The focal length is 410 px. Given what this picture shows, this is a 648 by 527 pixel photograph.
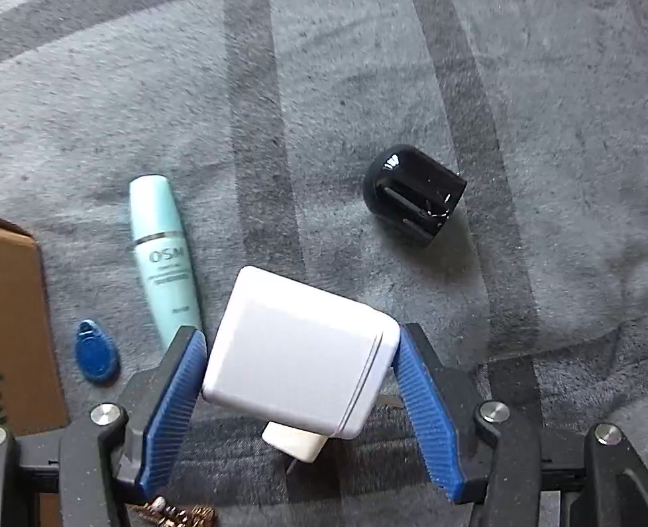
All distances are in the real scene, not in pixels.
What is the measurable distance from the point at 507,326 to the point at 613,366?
8.5 centimetres

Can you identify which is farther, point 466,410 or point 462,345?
point 462,345

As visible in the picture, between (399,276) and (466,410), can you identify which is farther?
(399,276)

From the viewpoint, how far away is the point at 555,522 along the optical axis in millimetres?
184

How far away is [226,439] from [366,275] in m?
0.11

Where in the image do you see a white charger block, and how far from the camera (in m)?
(302, 352), 0.107 m

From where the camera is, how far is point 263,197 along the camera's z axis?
7.79 inches

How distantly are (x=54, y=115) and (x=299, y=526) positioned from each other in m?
0.28

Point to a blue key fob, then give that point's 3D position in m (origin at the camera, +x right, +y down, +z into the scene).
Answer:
[97, 355], at (-0.118, 0.051, 0.187)

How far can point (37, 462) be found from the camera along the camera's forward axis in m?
0.06

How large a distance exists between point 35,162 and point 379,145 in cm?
20.0

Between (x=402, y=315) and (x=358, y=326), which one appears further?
(x=402, y=315)

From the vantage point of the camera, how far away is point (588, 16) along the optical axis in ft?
0.68

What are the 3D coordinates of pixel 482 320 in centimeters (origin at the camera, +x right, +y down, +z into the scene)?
(8.0, 3.0, 19.4)

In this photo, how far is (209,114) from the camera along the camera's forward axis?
0.655 feet

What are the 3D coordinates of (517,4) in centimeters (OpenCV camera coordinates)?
(13.3, -16.8, 21.0)

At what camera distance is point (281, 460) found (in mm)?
190

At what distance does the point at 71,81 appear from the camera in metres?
0.20

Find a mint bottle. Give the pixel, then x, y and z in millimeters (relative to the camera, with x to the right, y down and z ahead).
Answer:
(166, 259), at (-72, -1, 178)

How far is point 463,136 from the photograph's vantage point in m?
0.20
